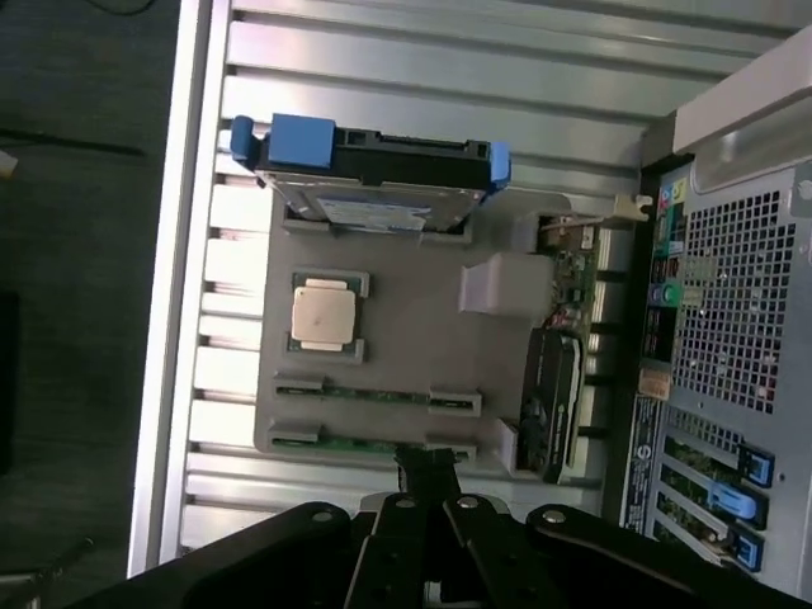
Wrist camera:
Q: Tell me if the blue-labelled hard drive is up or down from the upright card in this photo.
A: up
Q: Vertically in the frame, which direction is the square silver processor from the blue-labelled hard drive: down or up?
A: down
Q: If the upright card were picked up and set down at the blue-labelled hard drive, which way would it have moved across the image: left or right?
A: left
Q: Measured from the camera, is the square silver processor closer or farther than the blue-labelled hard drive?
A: farther
